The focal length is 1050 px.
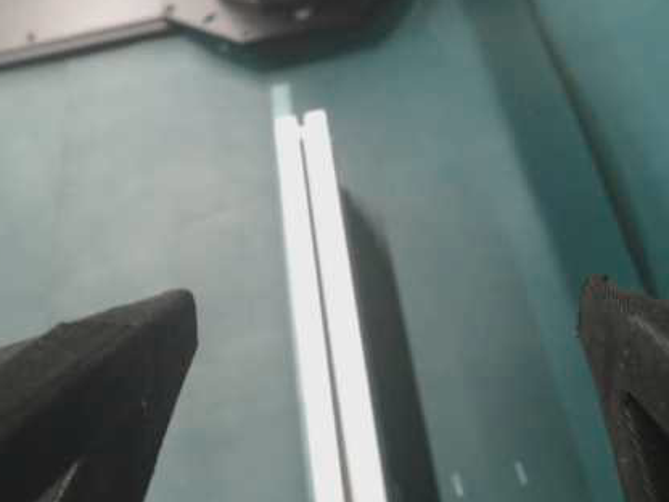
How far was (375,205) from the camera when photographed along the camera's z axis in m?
0.58

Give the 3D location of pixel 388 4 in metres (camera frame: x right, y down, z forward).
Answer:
(0.035, -0.162, 0.692)

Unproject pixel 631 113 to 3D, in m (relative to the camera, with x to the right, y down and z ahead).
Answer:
(0.167, -0.078, 0.590)

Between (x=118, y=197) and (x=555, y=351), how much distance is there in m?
0.28

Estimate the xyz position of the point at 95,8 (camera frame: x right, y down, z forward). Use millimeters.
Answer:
(-171, -174, 760)

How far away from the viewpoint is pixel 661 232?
0.53 metres

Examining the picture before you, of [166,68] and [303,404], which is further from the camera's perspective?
[166,68]

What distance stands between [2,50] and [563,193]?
16.29 inches

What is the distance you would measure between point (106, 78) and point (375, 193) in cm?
22.8

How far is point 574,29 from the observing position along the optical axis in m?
0.64

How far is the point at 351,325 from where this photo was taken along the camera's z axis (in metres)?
0.48

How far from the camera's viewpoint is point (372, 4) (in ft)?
2.21

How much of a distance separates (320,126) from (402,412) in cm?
17.5

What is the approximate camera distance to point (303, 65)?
676 millimetres

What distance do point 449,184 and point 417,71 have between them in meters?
0.10

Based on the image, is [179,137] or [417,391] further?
[179,137]

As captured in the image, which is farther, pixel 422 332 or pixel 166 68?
pixel 166 68

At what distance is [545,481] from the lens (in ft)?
1.51

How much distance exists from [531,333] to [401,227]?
0.10 meters

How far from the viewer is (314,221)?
55.6cm

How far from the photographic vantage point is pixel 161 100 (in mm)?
683
